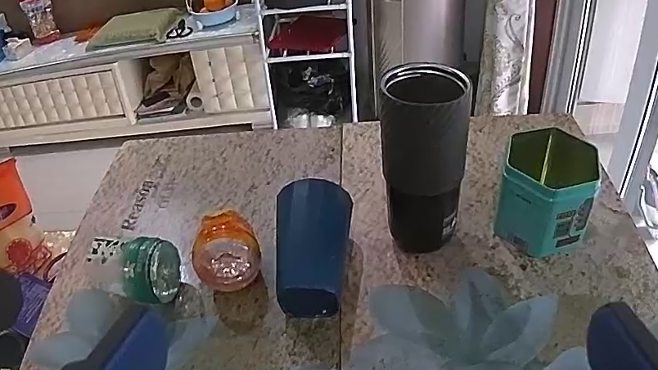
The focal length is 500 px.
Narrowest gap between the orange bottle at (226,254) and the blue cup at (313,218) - 0.9 inches
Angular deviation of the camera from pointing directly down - 49°
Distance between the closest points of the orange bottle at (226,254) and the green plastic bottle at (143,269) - 1.0 inches
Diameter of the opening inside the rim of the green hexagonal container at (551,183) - 3.7 inches
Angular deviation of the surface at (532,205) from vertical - 2°
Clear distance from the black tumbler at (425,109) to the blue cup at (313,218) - 1.3 inches
